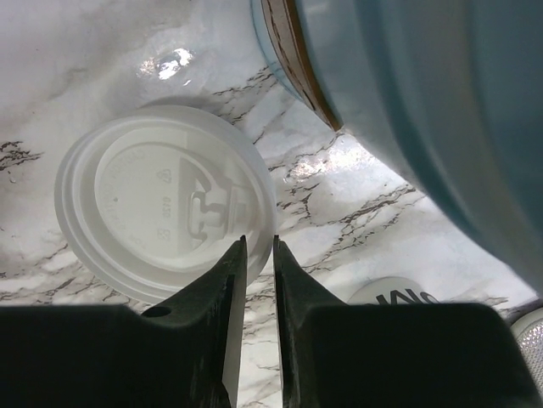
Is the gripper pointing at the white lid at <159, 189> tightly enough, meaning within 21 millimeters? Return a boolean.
false
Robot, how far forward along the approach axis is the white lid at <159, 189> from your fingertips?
1.9 centimeters
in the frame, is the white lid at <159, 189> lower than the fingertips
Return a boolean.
false
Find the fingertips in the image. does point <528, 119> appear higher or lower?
higher
